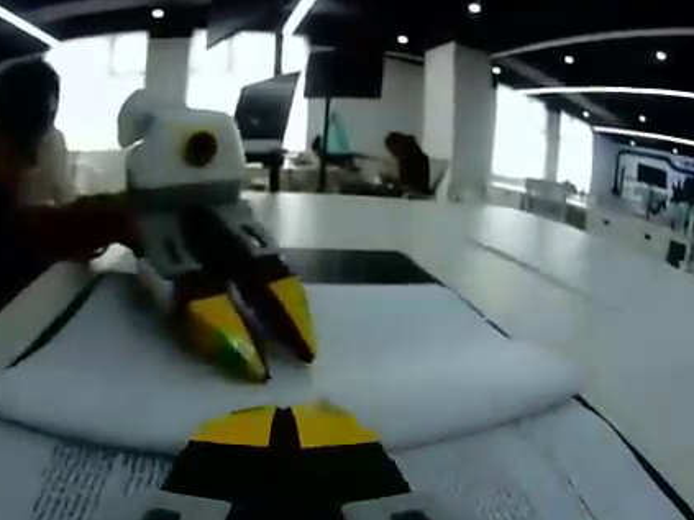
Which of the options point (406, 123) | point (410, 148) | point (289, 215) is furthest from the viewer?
point (406, 123)

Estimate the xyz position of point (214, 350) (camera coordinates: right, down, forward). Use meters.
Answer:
(-0.063, 0.045, 0.156)

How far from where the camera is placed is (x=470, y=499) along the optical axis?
104 mm

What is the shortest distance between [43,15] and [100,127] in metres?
1.89

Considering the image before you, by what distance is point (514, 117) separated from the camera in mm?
4725

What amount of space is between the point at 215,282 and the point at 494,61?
559.4 centimetres

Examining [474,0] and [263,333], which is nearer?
[263,333]

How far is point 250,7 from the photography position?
34.57 inches

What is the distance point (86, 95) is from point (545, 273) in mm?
5178

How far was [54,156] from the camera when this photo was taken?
2.486 feet

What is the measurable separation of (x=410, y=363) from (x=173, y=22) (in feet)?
16.58

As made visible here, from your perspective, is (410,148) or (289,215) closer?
(289,215)

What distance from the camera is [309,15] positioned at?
3674mm

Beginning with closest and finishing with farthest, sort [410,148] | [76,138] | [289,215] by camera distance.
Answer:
[289,215] → [410,148] → [76,138]

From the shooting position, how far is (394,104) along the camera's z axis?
4.70m

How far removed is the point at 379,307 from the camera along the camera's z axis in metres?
0.27

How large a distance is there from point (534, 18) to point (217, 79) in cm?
415.4

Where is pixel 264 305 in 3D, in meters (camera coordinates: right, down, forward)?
(-0.045, 0.026, 0.187)

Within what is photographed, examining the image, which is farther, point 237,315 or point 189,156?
point 189,156

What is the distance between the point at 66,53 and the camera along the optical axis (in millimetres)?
2951

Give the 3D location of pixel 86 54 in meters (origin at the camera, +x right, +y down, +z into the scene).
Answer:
(-3.411, -2.828, 3.087)

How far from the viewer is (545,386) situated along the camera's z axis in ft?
0.56

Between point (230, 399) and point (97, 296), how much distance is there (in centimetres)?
15.6
